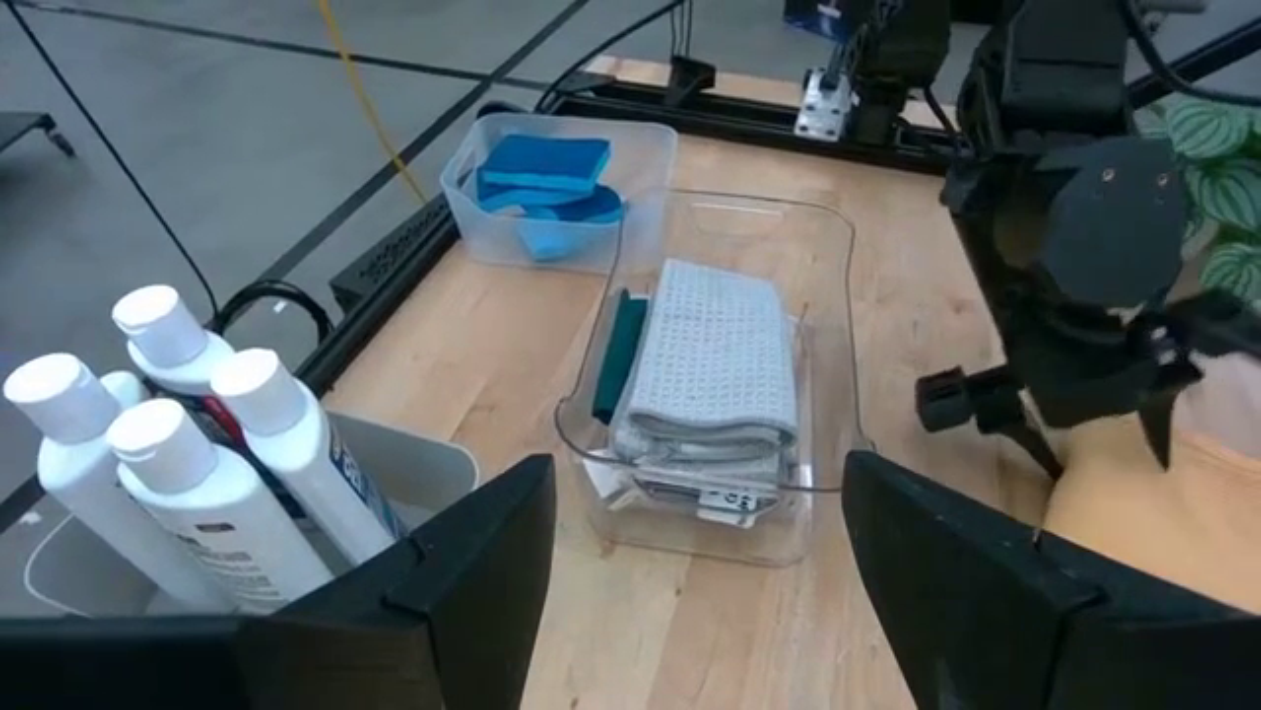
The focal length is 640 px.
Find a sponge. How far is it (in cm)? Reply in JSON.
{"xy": [540, 164], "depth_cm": 57.8}
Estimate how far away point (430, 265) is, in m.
0.585
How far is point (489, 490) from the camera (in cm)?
8.9
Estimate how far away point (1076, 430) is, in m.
0.425
